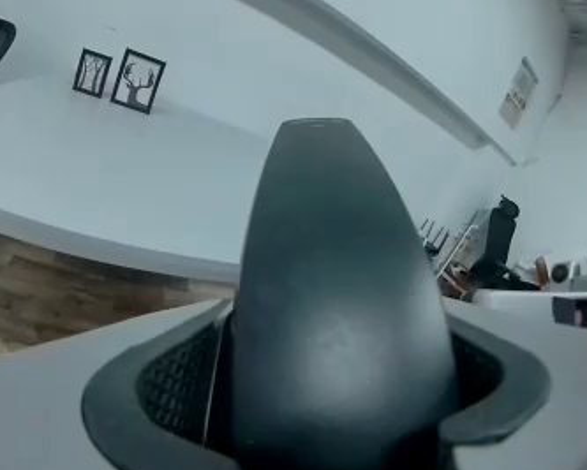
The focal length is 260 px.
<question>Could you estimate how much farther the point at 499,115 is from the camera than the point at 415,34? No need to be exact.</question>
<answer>approx. 54 centimetres</answer>
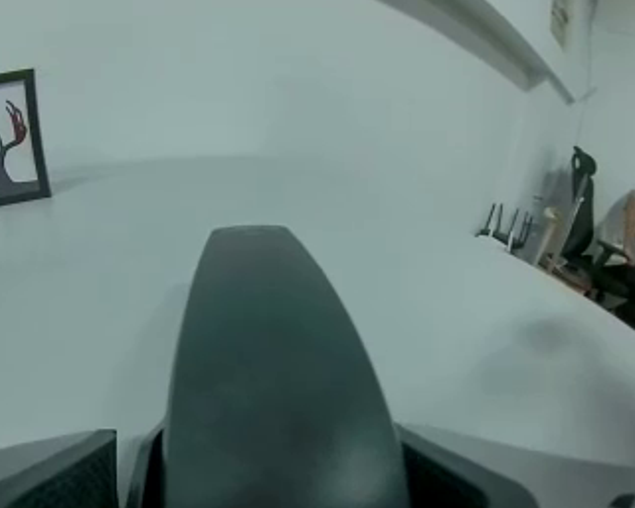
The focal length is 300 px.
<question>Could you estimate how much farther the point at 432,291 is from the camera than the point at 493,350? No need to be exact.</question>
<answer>approx. 6 centimetres</answer>
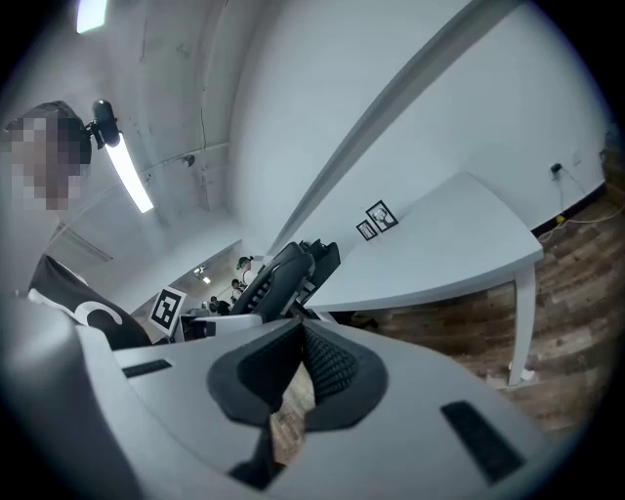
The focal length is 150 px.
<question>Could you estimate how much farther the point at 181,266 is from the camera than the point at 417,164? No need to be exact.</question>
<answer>approx. 143 centimetres</answer>
